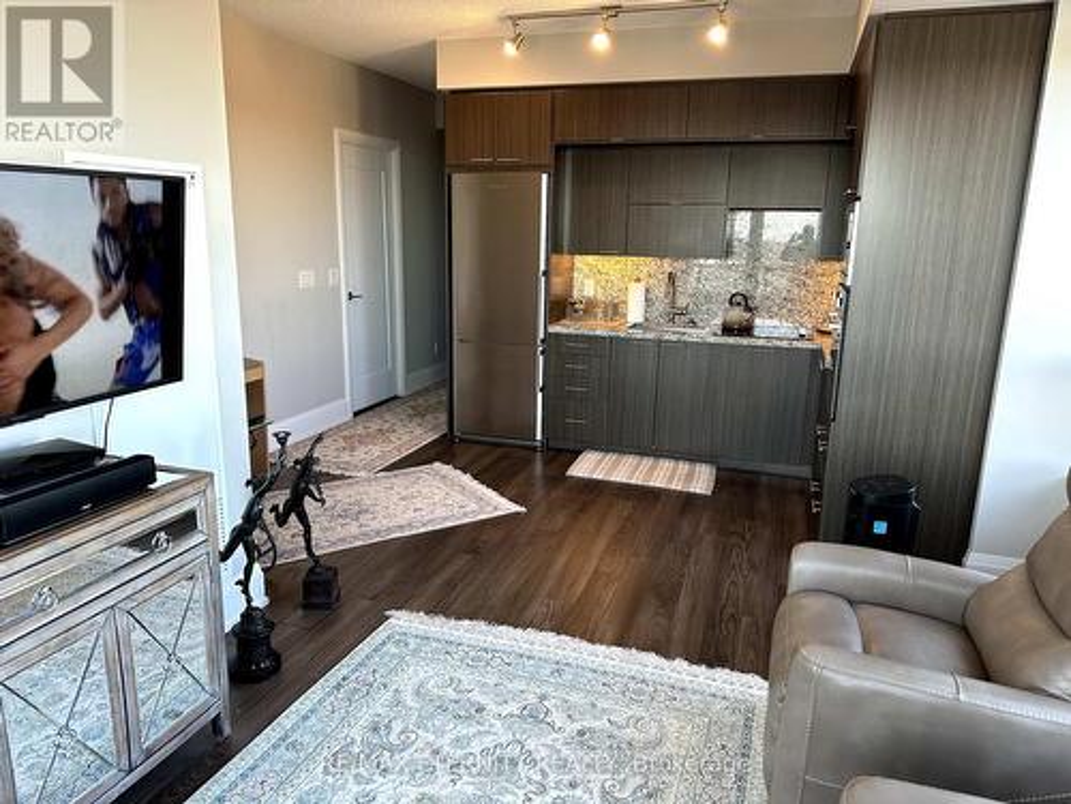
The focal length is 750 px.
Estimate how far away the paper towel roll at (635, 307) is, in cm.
526.2
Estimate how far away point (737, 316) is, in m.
5.016
